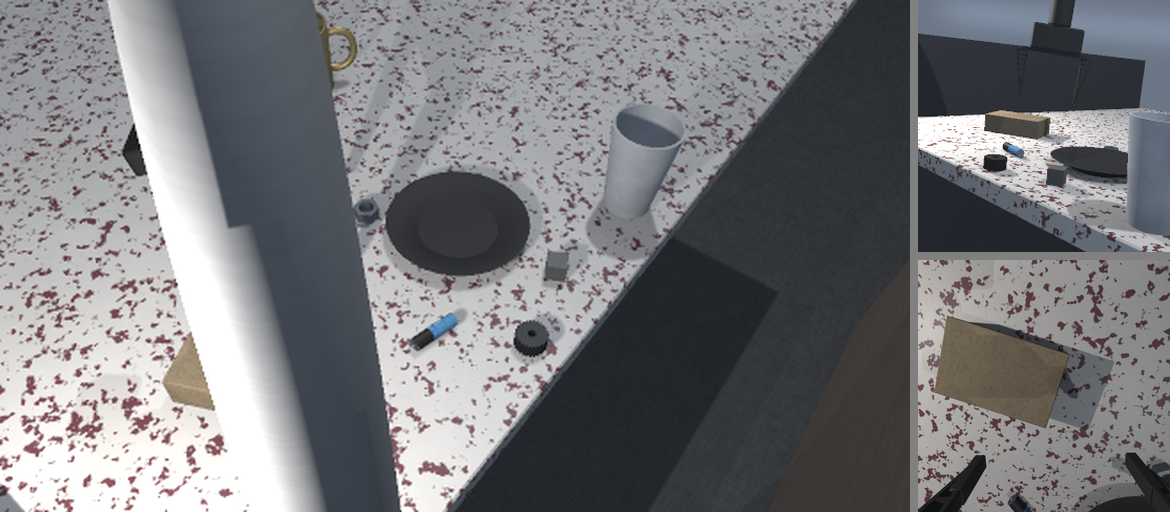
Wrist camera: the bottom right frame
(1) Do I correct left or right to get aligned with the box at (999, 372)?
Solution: It's left for the box at (999, 372).
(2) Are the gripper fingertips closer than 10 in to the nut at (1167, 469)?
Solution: yes
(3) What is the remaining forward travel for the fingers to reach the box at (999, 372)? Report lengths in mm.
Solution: I'd say 50 mm.
